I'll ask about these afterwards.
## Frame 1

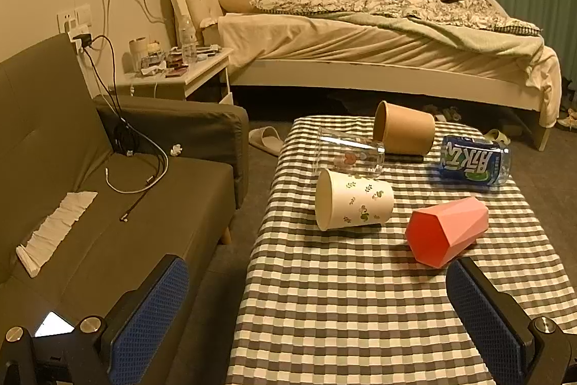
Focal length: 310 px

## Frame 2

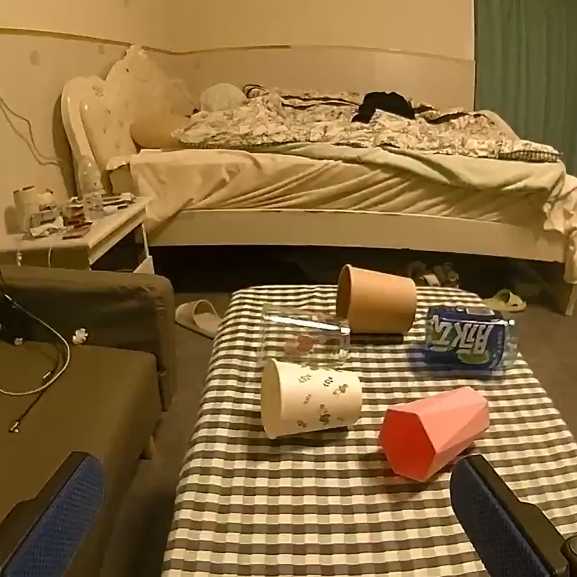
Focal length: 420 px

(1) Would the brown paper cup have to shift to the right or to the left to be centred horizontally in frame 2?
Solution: left
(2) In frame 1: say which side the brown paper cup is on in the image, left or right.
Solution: right
